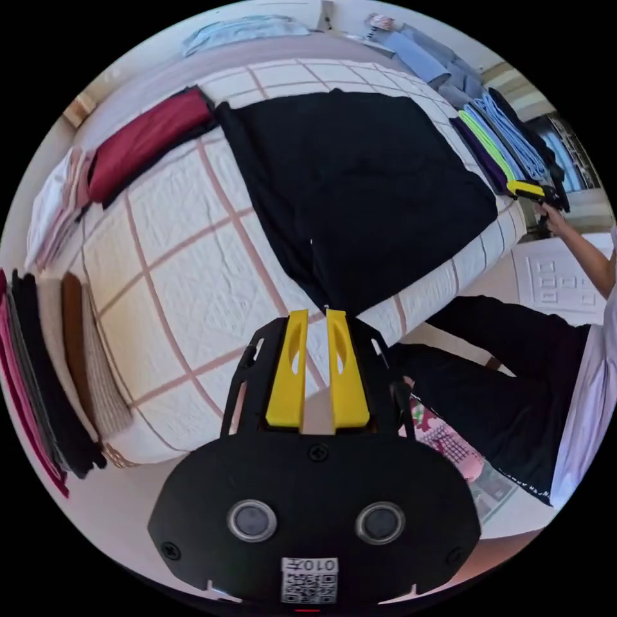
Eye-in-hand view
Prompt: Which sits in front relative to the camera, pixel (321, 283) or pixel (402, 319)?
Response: pixel (321, 283)

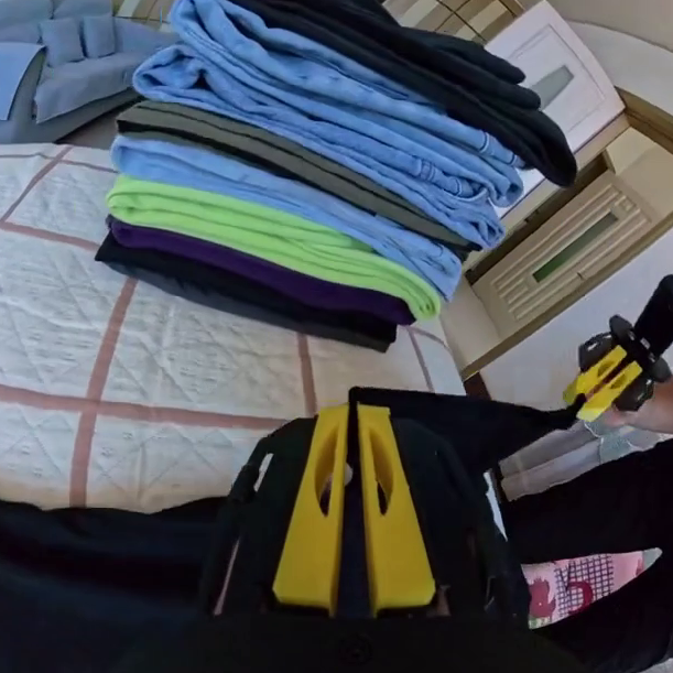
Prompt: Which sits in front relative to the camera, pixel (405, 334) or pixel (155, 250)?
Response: pixel (155, 250)

